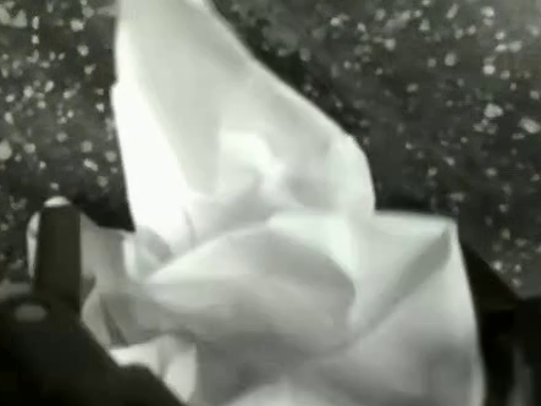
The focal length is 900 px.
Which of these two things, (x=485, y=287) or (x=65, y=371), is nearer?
(x=65, y=371)

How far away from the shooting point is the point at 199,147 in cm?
16.3

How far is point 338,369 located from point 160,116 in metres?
0.053

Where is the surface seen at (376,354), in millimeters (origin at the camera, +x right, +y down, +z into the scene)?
(16, 24, 155)

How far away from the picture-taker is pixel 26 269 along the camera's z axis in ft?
0.611

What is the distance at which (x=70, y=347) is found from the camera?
113 millimetres

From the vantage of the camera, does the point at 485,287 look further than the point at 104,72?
No

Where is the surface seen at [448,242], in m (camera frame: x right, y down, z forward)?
(0.028, 0.006, 0.157)

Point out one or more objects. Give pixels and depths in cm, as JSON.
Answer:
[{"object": "crumpled white paper", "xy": [303, 298], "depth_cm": 15.5}]

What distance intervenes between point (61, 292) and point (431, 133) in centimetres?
7.4

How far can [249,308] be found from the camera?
0.156 meters

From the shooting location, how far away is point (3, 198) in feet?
0.586

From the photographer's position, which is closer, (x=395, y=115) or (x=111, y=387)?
(x=111, y=387)

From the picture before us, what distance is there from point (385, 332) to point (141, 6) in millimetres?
69

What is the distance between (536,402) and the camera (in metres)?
0.106

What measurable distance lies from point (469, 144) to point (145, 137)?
0.187ft

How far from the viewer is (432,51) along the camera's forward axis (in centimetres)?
16.1

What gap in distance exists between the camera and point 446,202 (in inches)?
6.86
